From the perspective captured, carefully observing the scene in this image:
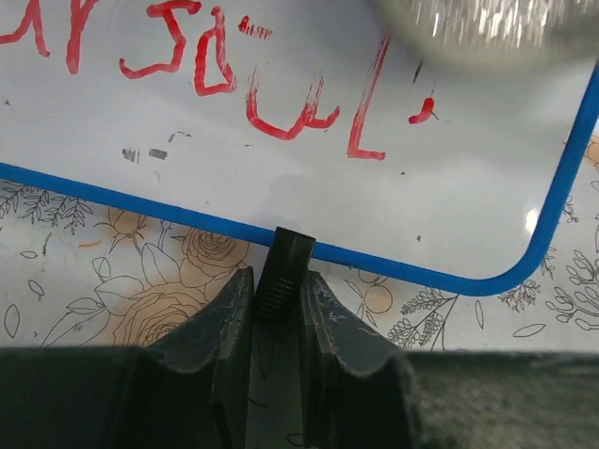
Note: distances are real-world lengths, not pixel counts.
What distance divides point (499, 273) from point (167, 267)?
0.117 meters

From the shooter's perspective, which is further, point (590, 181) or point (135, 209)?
point (590, 181)

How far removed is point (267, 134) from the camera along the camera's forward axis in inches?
5.10

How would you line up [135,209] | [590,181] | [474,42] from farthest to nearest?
[590,181]
[135,209]
[474,42]

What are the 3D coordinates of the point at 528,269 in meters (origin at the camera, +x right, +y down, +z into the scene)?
(0.072, 0.014, 0.129)

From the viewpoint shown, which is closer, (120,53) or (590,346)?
(120,53)

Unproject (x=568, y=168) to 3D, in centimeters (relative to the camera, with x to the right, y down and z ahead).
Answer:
(8.0, -1.7, 12.2)

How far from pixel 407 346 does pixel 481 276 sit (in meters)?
0.037

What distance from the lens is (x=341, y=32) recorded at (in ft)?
0.399

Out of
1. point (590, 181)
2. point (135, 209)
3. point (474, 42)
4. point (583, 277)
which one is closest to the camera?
point (474, 42)

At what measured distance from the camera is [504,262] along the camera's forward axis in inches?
5.09

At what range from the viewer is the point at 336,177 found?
13.0 cm

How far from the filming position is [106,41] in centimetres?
12.9

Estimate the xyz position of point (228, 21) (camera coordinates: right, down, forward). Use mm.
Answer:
(-22, -63, 125)

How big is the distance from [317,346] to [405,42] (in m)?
0.091

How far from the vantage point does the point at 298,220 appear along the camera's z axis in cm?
13.3

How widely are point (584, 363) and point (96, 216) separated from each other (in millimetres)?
168

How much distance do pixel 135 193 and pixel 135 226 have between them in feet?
0.097

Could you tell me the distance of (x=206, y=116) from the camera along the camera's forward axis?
0.130 metres

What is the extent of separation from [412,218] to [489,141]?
0.105ft

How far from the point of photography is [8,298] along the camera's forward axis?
143 mm

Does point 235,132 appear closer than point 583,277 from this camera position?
Yes

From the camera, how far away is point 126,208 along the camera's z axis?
13.8cm
